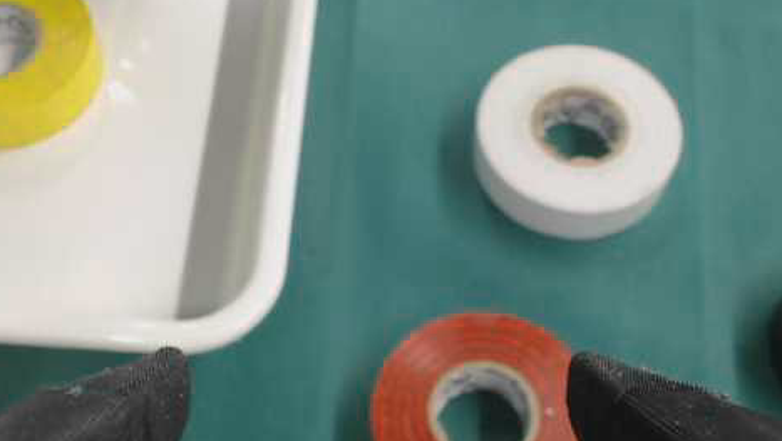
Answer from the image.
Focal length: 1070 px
[request] From this photo, how wide is the white tape at (571, 193)? Report lengths in m. Format: JSON
[reply] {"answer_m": 0.076}
